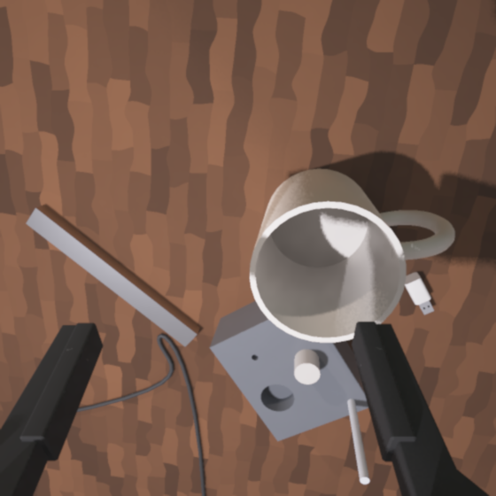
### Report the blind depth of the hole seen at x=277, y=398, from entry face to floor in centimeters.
1.5

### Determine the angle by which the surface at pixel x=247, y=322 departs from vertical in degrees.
0

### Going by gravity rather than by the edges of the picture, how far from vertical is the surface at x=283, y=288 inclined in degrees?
0

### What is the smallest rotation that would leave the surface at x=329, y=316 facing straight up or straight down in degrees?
90

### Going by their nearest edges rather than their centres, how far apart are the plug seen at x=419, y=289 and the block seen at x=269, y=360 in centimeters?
6.4

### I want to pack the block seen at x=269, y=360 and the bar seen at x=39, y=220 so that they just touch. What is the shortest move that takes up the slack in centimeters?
2.2

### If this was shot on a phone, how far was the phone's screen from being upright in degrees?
68

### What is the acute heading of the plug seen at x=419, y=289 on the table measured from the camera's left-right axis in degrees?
58

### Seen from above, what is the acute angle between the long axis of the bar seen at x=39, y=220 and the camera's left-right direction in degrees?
40

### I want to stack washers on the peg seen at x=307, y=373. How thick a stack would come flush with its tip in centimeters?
1.7

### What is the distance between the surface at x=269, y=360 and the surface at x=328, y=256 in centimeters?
9.2

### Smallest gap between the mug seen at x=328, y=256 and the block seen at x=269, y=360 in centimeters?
0.7

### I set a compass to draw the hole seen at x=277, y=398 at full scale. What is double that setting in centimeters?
2.7

